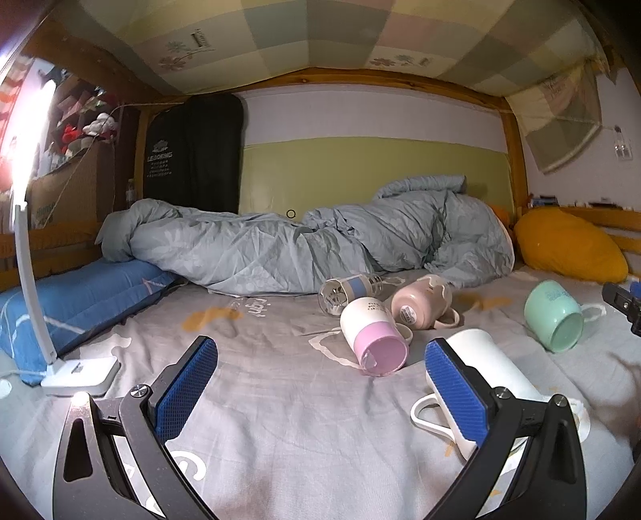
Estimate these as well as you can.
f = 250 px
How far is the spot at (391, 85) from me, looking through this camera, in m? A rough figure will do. 0.90
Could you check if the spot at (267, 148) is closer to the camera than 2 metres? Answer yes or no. yes
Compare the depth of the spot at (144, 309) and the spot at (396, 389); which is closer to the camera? spot at (396, 389)
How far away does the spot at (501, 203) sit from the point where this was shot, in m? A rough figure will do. 1.04
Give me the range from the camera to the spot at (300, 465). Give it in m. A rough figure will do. 0.14
